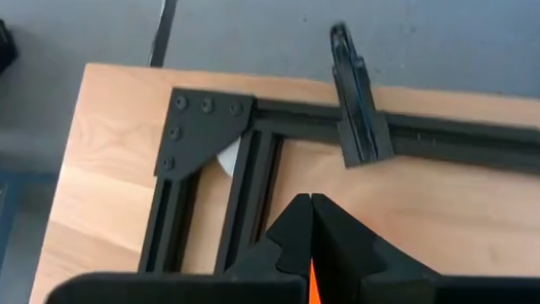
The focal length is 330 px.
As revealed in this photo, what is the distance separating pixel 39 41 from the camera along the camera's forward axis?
1.57 m

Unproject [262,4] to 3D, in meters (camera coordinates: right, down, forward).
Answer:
(-0.026, -0.513, 1.157)

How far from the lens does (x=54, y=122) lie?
1.46m

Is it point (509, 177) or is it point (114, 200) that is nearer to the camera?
point (509, 177)

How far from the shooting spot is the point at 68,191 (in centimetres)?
27.0

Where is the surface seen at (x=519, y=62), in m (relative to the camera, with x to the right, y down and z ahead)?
(0.643, -0.231, 0.832)

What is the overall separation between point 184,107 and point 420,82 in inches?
34.38

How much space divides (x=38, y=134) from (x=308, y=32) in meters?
1.26

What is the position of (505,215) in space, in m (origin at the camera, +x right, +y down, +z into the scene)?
(0.116, 0.031, 0.159)

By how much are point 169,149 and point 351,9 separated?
3.205 ft

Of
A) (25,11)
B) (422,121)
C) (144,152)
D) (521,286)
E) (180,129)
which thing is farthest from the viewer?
(25,11)

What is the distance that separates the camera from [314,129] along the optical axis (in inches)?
7.18

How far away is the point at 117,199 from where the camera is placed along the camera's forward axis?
249 mm

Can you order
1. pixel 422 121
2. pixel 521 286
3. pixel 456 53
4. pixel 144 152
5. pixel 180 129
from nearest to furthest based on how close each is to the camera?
pixel 521 286 < pixel 422 121 < pixel 180 129 < pixel 144 152 < pixel 456 53

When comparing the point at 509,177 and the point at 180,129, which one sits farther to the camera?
the point at 180,129

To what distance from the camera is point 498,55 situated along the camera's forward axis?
0.85 metres

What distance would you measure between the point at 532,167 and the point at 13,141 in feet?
6.22

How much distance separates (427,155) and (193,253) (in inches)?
6.13

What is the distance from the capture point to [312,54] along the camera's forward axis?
41.69 inches

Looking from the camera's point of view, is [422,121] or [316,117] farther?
[316,117]

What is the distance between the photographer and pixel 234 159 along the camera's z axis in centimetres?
19.7

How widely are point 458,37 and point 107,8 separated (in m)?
1.38

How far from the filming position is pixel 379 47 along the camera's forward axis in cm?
97.3
